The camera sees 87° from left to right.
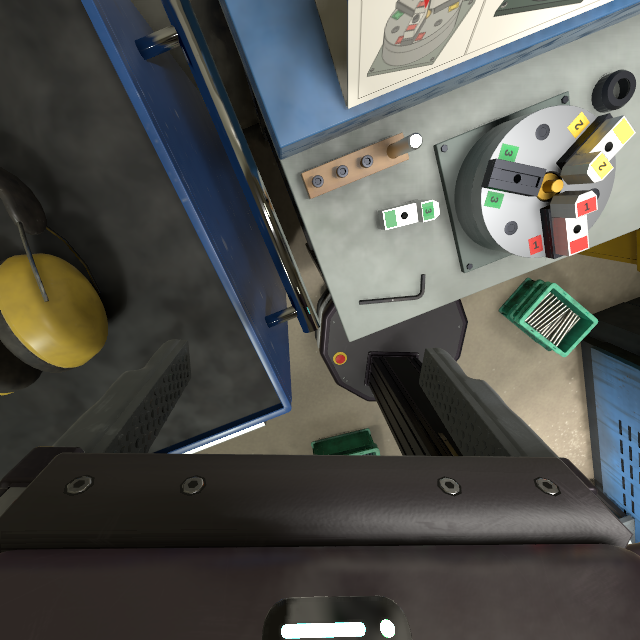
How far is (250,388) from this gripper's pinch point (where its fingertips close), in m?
0.226

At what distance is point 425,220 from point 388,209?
1.85 inches

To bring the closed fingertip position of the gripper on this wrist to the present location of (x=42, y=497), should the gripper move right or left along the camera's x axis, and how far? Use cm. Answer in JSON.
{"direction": "left", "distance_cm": 4.4}

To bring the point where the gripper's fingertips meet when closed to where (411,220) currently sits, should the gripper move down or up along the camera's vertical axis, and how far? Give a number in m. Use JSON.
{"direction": "up", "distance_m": 0.146}

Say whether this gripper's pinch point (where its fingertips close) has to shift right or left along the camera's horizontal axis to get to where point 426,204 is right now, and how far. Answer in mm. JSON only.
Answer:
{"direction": "right", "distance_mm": 134}

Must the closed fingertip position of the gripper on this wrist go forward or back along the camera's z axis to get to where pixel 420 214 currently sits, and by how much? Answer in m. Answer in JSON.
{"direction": "forward", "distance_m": 0.253}

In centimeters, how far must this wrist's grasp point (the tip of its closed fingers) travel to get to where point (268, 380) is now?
21.8

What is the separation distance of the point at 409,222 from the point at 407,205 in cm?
2.1

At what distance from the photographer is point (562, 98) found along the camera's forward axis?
1.337ft

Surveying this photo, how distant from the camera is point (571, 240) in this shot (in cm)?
36.9

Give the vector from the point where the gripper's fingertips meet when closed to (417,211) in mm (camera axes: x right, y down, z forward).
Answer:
(127, -156, 260)

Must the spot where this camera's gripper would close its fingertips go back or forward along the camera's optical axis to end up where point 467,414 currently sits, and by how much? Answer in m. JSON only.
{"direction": "back", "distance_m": 0.043}

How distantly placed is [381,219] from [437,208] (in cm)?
6.8

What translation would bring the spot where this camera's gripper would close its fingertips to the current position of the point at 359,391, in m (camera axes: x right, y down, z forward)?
(0.146, 0.235, 1.042)

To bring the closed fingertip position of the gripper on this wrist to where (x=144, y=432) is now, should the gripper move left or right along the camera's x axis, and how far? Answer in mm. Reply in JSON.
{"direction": "left", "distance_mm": 52}

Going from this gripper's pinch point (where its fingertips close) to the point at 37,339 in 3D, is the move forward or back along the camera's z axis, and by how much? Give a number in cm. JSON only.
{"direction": "forward", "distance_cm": 8.6}

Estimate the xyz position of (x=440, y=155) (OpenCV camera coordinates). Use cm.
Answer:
(14.9, -20.3, 41.6)

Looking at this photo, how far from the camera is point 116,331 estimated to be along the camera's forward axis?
0.333 m

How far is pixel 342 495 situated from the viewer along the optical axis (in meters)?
0.064

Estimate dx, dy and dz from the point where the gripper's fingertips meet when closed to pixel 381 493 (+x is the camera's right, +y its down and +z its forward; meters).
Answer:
(0.017, 0.013, -0.097)
